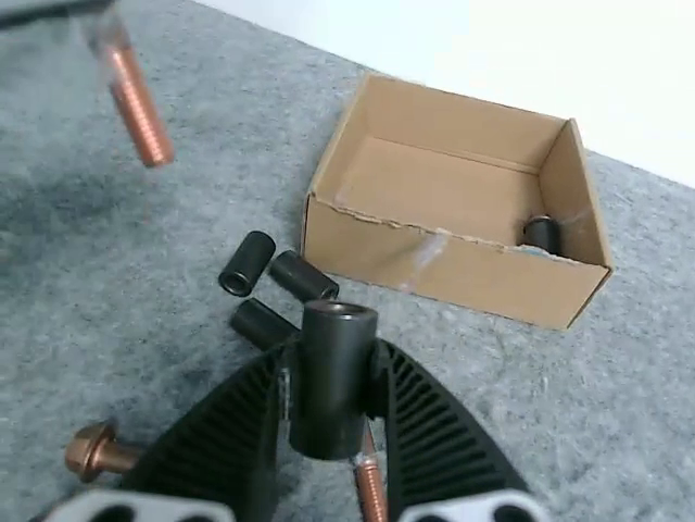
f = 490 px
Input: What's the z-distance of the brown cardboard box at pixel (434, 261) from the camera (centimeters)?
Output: 24.8cm
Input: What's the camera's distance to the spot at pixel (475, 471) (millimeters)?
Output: 84mm
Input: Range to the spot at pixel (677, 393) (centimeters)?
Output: 24.9cm
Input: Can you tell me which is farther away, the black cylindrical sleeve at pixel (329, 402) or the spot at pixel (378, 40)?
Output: The spot at pixel (378, 40)
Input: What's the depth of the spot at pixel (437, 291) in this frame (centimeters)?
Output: 26.4cm
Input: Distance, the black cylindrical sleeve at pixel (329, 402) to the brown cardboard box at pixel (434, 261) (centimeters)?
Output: 14.3cm
